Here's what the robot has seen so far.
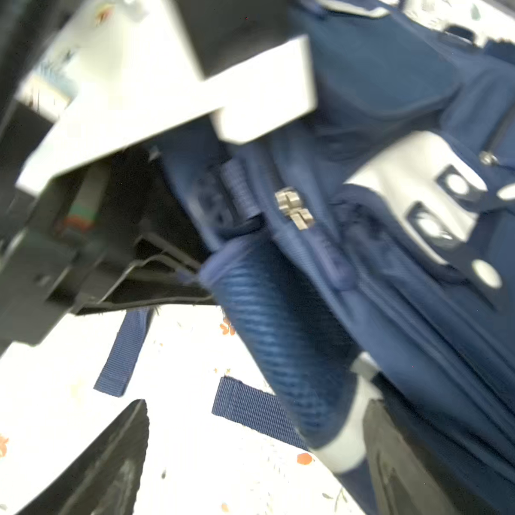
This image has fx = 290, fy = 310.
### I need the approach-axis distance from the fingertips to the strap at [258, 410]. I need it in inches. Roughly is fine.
3 in

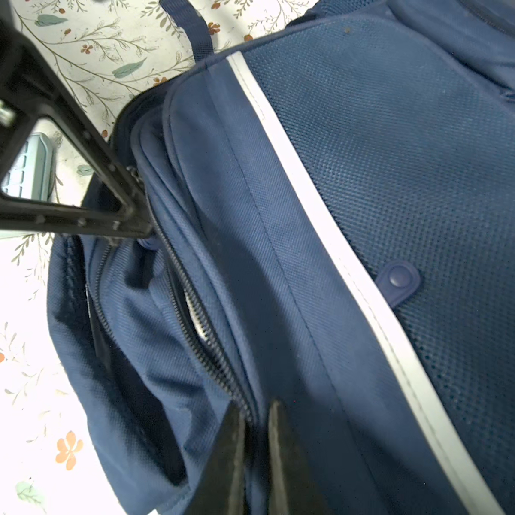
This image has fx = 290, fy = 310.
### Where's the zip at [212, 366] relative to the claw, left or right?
left

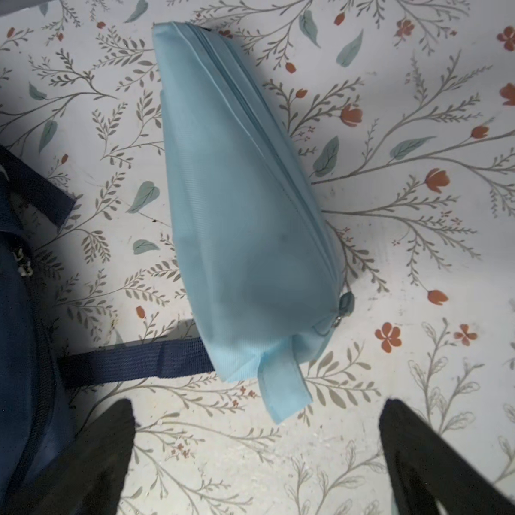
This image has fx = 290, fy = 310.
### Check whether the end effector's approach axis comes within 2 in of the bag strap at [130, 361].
no

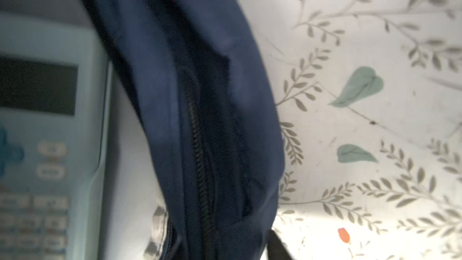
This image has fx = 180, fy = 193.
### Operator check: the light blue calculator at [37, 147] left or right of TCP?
left

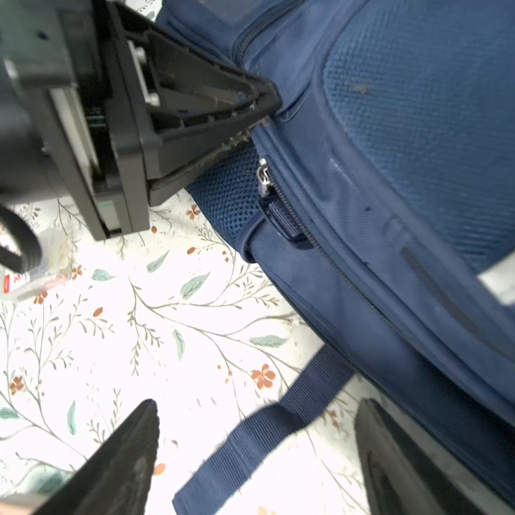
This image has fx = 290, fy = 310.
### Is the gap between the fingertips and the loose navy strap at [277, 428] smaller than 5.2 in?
yes

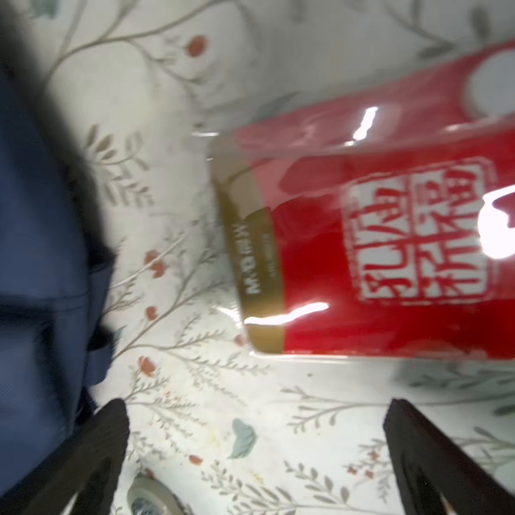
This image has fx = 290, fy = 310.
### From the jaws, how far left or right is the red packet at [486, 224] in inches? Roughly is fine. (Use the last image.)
right 2 in

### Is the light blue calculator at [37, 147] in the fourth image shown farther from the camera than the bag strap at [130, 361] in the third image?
no

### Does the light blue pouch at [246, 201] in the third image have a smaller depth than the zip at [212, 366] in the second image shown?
no

